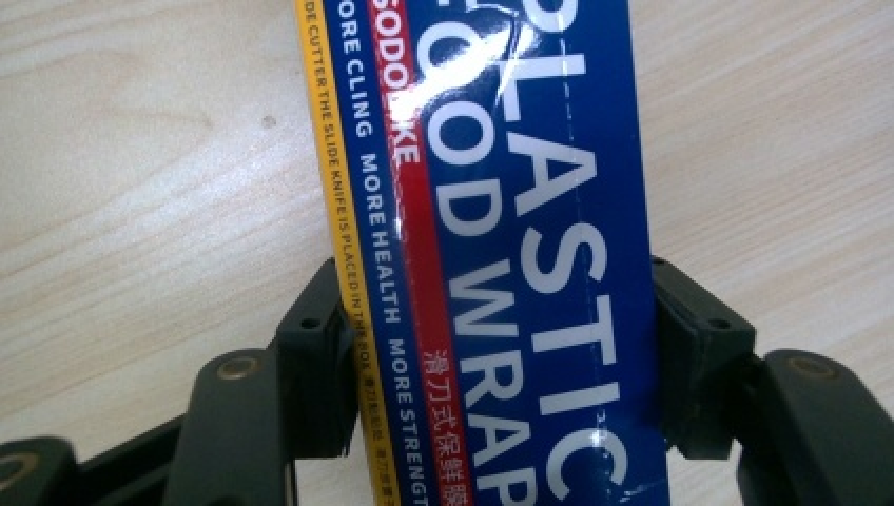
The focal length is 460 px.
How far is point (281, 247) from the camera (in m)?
0.120
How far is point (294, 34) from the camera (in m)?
0.115
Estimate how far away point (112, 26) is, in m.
0.109
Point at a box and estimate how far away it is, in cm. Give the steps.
Position in the image: (473, 93)
Edge pixels: (339, 264), (646, 237)
Apparent size = √((646 − 339)² + (264 − 237)²) = 308 px
Real size ≈ 4.3 cm
Depth = focal length × real size / apparent size = 460 × 4.3 / 308 = 6.4 cm
